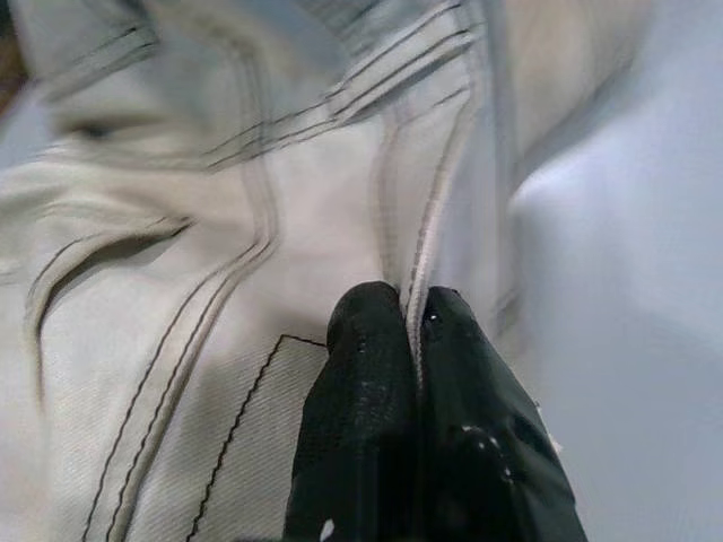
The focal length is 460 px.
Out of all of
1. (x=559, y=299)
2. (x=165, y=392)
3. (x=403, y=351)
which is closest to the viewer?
(x=403, y=351)

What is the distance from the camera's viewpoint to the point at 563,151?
13.4cm

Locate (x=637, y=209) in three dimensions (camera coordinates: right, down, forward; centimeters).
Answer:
(7.6, -1.8, 12.7)

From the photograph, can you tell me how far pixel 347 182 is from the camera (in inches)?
4.96

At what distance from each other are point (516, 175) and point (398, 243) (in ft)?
0.162

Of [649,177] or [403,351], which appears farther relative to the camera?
[649,177]

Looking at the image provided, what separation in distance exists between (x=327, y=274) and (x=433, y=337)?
0.047m

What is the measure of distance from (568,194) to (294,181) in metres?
0.081

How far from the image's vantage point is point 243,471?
3.45 inches

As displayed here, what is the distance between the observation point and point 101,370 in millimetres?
107

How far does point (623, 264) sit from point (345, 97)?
3.57 inches

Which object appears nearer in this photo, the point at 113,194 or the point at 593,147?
the point at 593,147

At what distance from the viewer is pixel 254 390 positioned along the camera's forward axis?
96mm

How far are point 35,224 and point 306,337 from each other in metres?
0.133

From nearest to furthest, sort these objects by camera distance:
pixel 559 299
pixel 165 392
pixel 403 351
pixel 403 351 < pixel 165 392 < pixel 559 299

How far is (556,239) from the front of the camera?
129 millimetres

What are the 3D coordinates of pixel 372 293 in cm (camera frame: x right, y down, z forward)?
(0.1, 0.3, 8.3)

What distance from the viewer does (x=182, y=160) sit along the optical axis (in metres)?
0.164

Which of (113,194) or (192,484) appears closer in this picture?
(192,484)

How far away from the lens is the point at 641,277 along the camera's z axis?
121 millimetres

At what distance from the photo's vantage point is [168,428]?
0.300 feet

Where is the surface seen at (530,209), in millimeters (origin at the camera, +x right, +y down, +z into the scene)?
(47, -19, 131)

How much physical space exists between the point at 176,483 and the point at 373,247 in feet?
0.208
